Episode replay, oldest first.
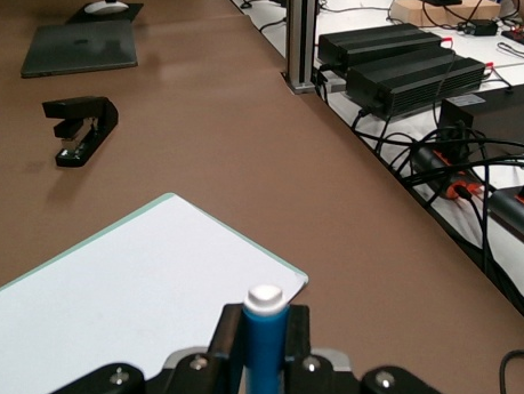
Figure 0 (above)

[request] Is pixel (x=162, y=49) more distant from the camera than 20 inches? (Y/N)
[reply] Y
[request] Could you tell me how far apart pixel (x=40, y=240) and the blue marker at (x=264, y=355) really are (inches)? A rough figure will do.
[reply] 17 inches
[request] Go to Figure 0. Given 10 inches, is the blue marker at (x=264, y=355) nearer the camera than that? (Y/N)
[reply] Y
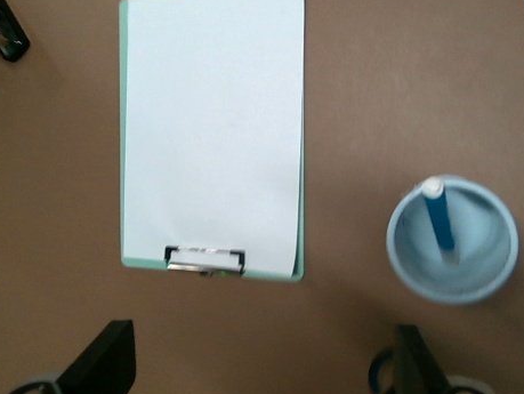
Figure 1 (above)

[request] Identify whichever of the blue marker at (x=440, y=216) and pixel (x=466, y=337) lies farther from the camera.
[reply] pixel (x=466, y=337)
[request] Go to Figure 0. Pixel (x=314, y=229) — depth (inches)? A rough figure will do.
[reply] 20 inches
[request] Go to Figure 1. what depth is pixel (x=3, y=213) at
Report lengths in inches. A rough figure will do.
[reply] 24 inches
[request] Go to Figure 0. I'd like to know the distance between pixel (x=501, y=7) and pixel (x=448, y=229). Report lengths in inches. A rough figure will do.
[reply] 40 inches
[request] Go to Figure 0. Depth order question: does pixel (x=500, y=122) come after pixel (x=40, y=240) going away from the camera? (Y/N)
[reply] Y
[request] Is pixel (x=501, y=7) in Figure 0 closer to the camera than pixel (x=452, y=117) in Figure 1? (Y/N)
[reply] N
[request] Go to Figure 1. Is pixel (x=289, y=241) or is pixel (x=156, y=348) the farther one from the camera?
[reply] pixel (x=156, y=348)
